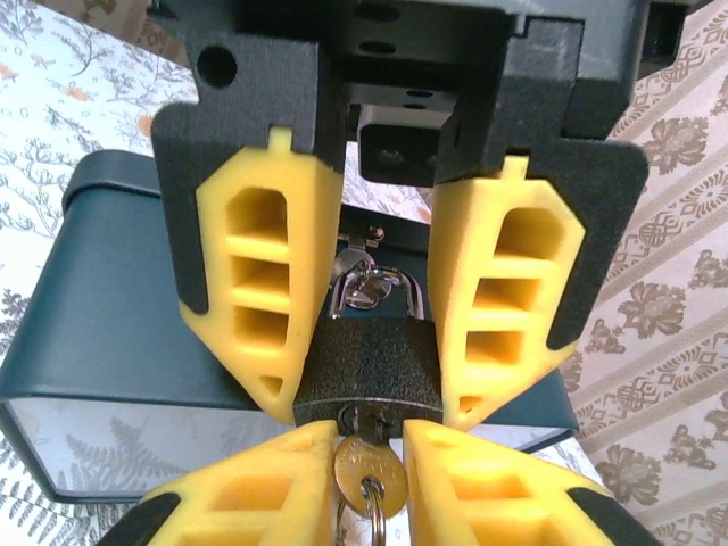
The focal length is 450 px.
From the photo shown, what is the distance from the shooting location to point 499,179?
2.69 inches

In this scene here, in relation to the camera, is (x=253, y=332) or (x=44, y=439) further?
(x=44, y=439)

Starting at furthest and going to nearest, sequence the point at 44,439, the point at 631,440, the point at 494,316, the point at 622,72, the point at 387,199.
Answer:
1. the point at 387,199
2. the point at 631,440
3. the point at 44,439
4. the point at 494,316
5. the point at 622,72

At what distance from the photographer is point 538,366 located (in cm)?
8.6

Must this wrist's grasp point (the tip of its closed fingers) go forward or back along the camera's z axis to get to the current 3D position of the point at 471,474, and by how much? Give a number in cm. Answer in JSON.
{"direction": "back", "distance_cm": 2.1}

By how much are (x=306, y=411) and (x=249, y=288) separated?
0.03 m

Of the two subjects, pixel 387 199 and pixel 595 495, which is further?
pixel 387 199

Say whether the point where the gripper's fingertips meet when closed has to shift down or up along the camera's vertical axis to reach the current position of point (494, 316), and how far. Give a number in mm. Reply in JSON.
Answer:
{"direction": "up", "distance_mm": 27}

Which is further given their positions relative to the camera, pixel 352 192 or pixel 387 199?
pixel 387 199

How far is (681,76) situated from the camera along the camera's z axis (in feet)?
1.68

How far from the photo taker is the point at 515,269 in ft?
0.25

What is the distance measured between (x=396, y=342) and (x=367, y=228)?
69 millimetres

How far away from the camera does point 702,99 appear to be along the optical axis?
49.7 centimetres

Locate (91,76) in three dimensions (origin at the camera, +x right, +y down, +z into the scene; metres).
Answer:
(-0.246, -0.174, 0.391)

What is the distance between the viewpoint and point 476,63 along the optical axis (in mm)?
76

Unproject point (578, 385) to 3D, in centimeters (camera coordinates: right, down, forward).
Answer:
(26.9, 14.3, 56.3)

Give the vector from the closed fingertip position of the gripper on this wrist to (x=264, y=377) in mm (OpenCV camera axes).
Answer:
(-23, -14, 0)

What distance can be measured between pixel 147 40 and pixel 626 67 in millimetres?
629

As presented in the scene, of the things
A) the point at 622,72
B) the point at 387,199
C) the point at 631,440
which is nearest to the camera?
the point at 622,72

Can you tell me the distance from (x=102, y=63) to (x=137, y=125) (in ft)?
0.29

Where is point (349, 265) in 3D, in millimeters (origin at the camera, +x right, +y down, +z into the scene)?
(-5, -2, 139)

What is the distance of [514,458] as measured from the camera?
0.236ft

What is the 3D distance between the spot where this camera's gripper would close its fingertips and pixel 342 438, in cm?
0.6

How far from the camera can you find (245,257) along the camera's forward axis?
3.23 inches

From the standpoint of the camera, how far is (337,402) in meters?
0.09
